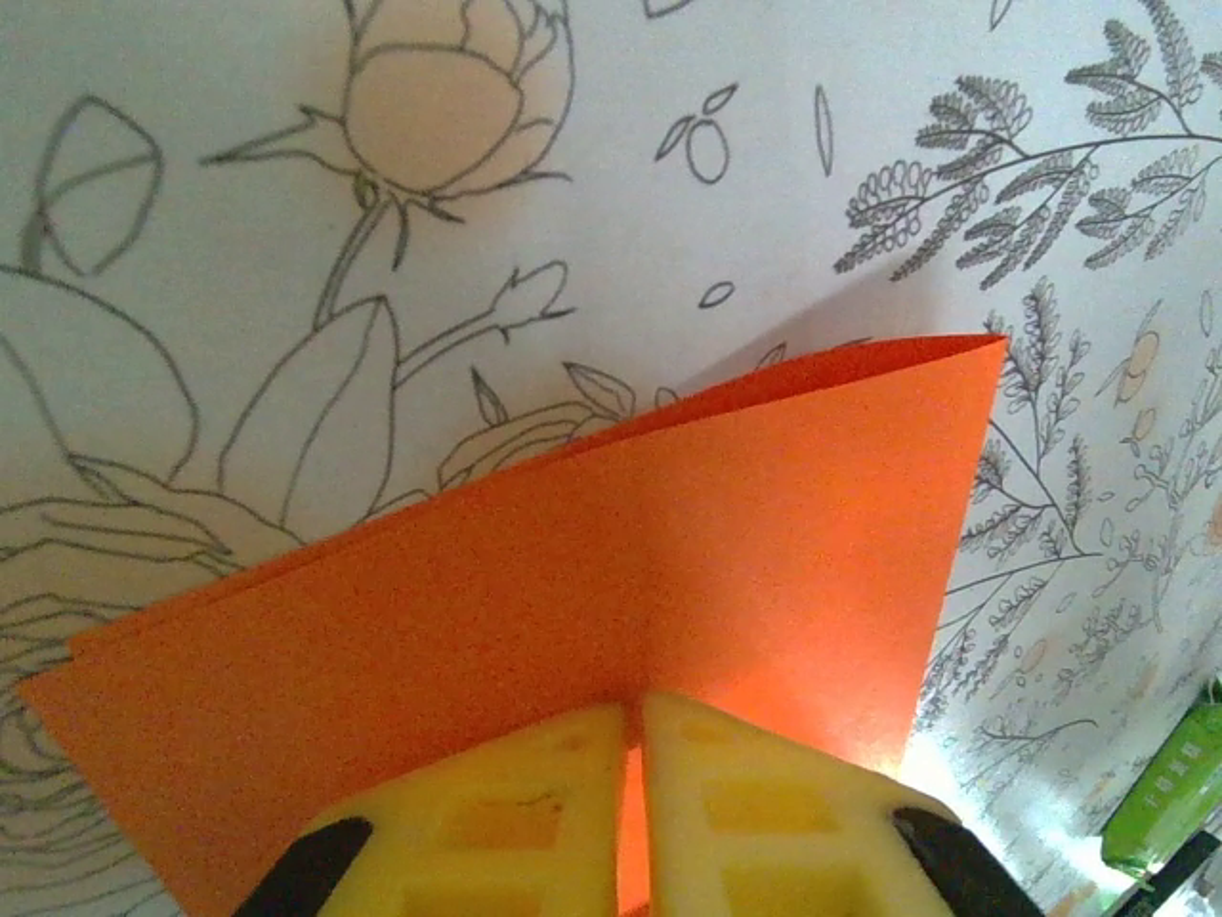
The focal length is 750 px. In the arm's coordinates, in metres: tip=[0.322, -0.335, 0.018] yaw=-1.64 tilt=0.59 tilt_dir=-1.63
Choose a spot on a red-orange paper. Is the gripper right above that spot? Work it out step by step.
Red-orange paper: at (739, 549)
Spot straight below the gripper: (628, 728)
Offset right in the picture ≈ 0.013 m
Offset up in the picture ≈ 0.024 m
Picture right, in the arm's axes = (cos(yaw), sin(yaw)) = (cos(-1.64), sin(-1.64)) = (-0.069, -0.998)
Picture up, in the arm's axes = (-sin(yaw), cos(yaw)) = (0.998, -0.069)
Move = offset right · picture right + offset up · picture up = 0.013 · (-0.069, -0.998) + 0.024 · (0.998, -0.069) = (0.023, -0.015) m
New position = tip + move = (0.322, -0.335) + (0.023, -0.015) = (0.345, -0.350) m
Length of the move = √(0.023² + (-0.015)²) = 0.027 m
Lined up (within 0.02 m)? 0.027 ≥ 0.02, so no
